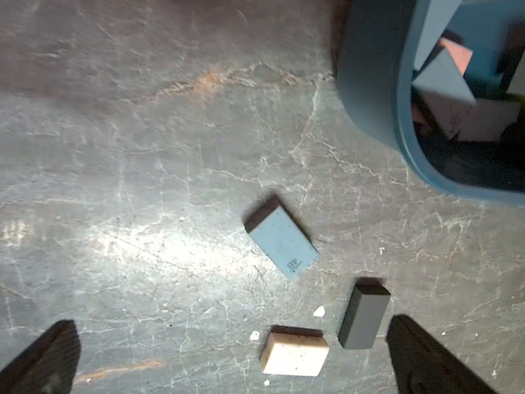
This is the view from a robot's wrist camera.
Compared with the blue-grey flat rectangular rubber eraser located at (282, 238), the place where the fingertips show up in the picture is lower.
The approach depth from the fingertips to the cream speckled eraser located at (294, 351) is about 74 mm.
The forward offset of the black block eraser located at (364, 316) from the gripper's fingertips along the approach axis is 88 mm.
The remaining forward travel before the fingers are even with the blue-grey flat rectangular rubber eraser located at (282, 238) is 85 mm.
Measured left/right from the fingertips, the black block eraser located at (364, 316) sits 93 mm to the right.
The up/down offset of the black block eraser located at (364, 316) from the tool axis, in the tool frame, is 108 mm down.
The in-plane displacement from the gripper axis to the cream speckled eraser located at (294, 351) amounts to 42 mm to the right and 122 mm down.
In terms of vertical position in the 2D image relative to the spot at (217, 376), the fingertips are further up.
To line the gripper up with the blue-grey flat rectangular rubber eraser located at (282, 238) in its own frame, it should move 30 mm to the right and 39 mm down.
